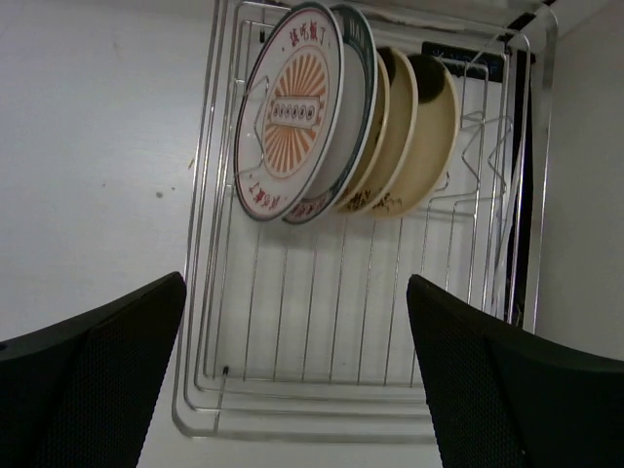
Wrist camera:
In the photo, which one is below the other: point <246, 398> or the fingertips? Point <246, 398>
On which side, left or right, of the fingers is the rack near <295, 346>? left
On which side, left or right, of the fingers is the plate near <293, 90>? left
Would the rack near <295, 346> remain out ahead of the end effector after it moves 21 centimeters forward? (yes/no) No
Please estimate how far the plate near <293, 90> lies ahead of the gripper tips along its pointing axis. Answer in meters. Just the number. 0.220
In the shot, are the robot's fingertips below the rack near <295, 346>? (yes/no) No
